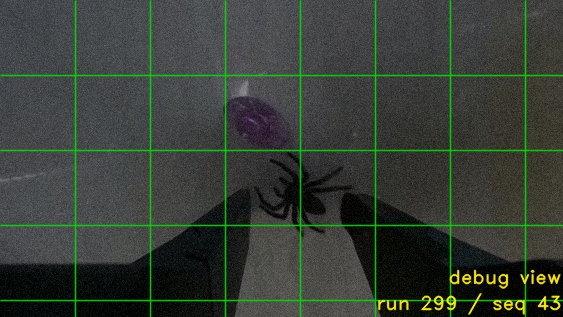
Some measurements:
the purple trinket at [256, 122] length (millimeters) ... 24
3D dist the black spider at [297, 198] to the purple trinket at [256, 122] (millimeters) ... 31
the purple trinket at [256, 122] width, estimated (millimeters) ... 14
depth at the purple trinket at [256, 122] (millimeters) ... 98
